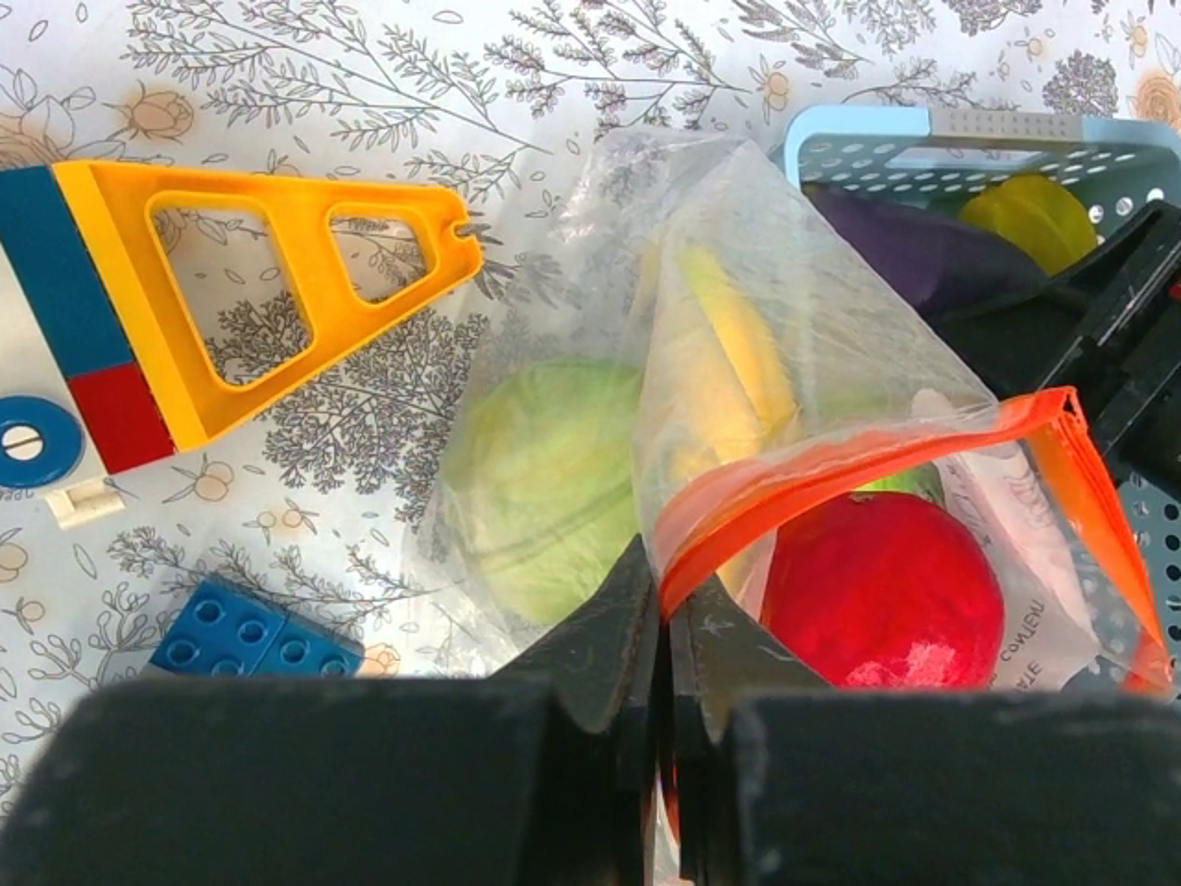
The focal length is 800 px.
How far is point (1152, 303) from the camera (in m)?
0.266
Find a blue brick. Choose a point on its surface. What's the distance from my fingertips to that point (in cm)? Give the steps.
Where the fingertips would meet: pixel (665, 551), depth ≈ 14.9 cm
Blue brick: pixel (24, 202), depth ≈ 23.6 cm
Ahead = object depth − fingertip depth = 23.6 − 14.9 = 8.7 cm
Right of the fingertips ≈ -19.4 cm
Down from the fingertips ≈ -9.4 cm
Total distance = √(ahead² + right² + down²) = √(8.7² + (-19.4)² + (-9.4)²) = 23.2 cm
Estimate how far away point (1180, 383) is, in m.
0.275
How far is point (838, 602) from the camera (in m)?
0.201
